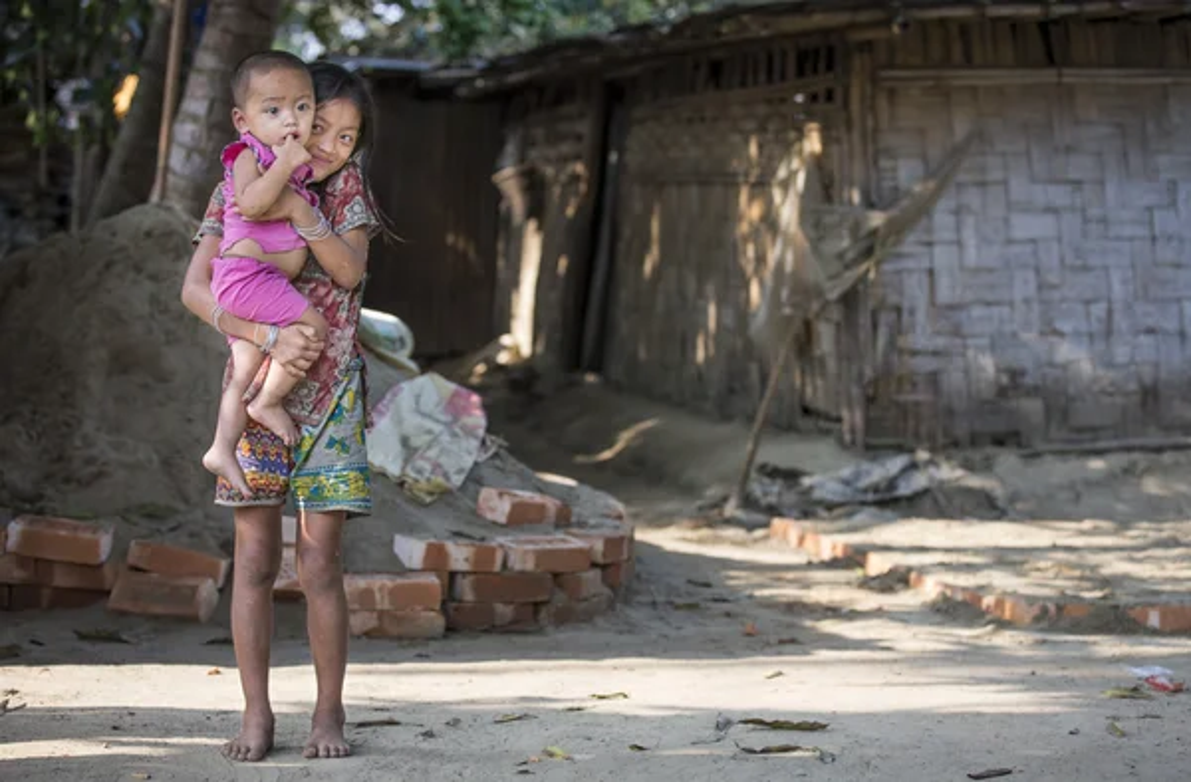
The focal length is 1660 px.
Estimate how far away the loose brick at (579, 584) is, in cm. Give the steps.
Edge pixels: (555, 586), (603, 577)
True size ≈ 17.4 cm
Size in the image = √((603 - 555)² + (586 - 577)²) = 49 px
Depth = focal length × true size / size in the image = 1660 × 17.4 / 49 = 589.5 cm
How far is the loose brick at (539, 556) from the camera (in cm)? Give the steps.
Edge pixels: (504, 554), (590, 554)
True size ≈ 30.5 cm
Size in the image = 590 - 504 = 86 px
Depth = focal length × true size / size in the image = 1660 × 30.5 / 86 = 588.7 cm
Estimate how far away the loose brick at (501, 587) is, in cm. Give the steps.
Edge pixels: (449, 587), (553, 587)
True size ≈ 36.1 cm
Size in the image = 553 - 449 = 104 px
Depth = focal length × true size / size in the image = 1660 × 36.1 / 104 = 576.2 cm
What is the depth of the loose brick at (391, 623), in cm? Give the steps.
Edge pixels: (349, 625), (445, 625)
True size ≈ 31.9 cm
Size in the image = 445 - 349 = 96 px
Depth = focal length × true size / size in the image = 1660 × 31.9 / 96 = 551.6 cm
